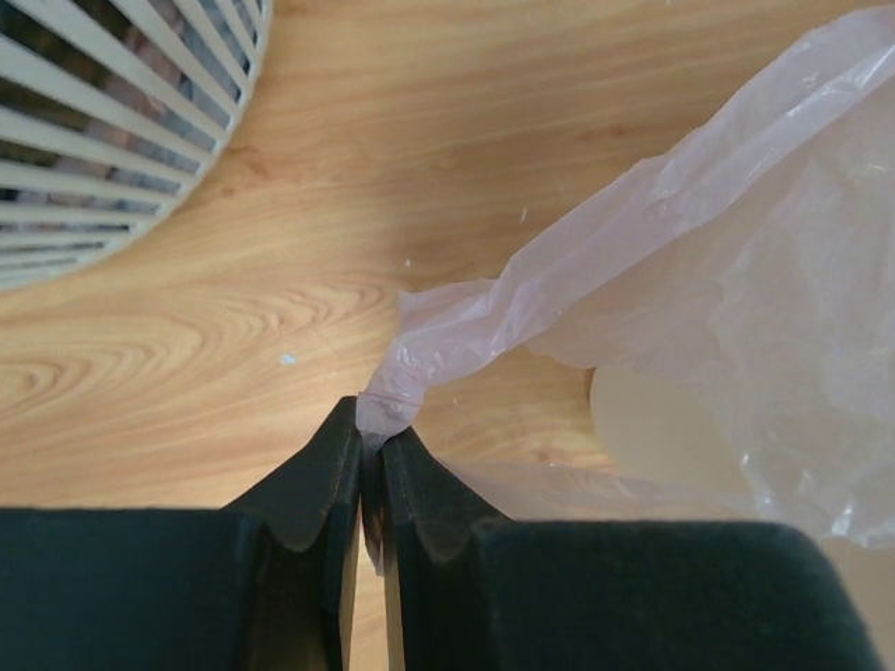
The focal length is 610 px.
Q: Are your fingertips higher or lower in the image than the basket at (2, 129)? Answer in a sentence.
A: In the image, the fingertips appear lower than the basket at (2, 129).
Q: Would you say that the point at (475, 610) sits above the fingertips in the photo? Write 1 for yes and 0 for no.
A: 0.
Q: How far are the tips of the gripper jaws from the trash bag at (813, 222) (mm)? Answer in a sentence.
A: Measured from the fingertips, the trash bag at (813, 222) is 225mm away.
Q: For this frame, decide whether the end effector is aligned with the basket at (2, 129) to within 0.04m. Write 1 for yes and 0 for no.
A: 0
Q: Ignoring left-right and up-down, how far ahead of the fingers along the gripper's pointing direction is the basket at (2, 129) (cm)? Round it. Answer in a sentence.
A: The remaining forward travel before the fingers are even with the basket at (2, 129) is 4cm.
